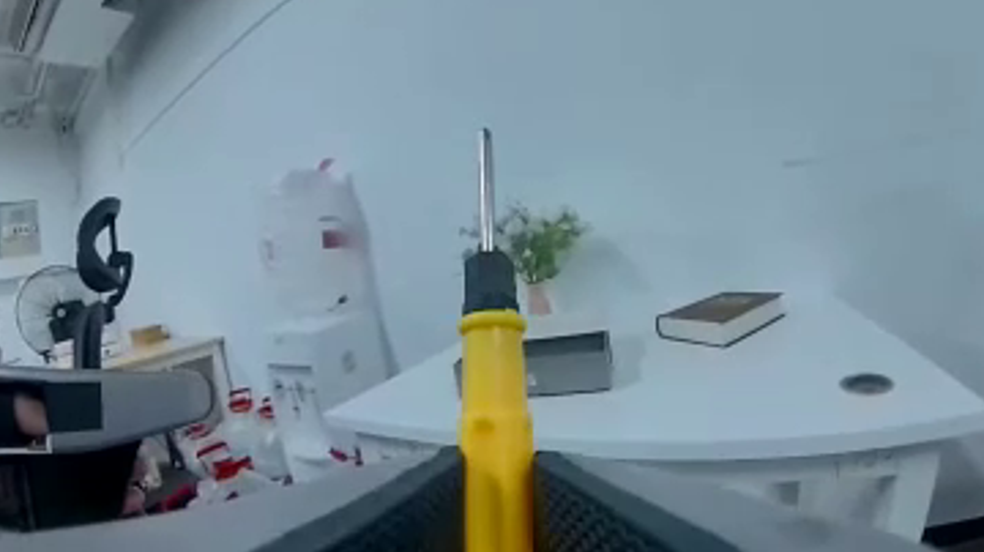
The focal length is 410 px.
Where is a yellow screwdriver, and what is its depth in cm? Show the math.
Position in the image: (496, 460)
Opposite edges: (459, 406), (528, 405)
Span in the image = sqrt((528 - 459)**2 + (406 - 405)**2) = 69 px
True span ~ 1.9 cm
Depth = focal length * true span / span in the image = 410 * 1.9 / 69 = 11.3 cm
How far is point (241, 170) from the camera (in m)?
1.735
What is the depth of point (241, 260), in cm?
178.9
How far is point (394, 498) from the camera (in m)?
0.080
